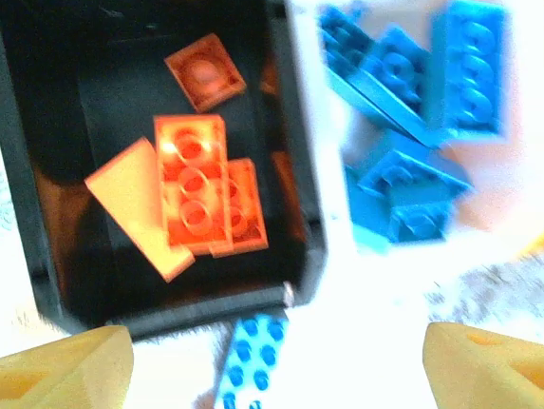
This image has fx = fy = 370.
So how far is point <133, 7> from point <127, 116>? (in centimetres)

6.2 cm.

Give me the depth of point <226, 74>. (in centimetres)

21.3 cm.

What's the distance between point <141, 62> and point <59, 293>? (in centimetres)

13.6 cm.

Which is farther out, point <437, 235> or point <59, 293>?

Point <437, 235>.

